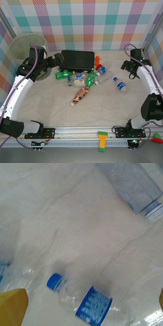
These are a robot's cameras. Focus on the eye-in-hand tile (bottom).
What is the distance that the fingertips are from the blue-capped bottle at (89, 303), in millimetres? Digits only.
126
